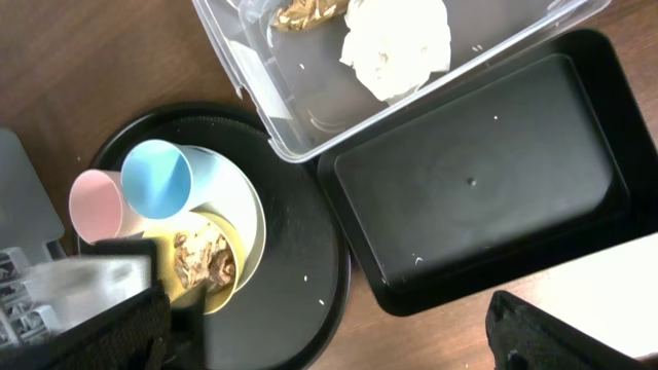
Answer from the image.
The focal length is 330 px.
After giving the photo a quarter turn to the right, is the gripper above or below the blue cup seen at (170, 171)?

below

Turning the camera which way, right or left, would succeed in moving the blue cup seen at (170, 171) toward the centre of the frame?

left

